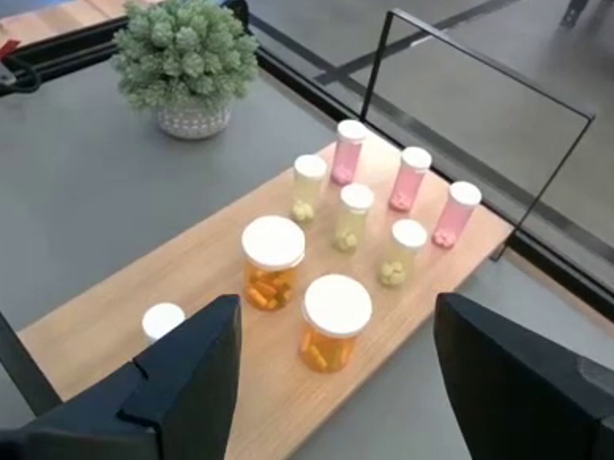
What is the remaining forward travel for the fingers to reach the small medicine bottle at (338, 299)? A rough figure will do. Say it as you would aloud.
twenty-one centimetres
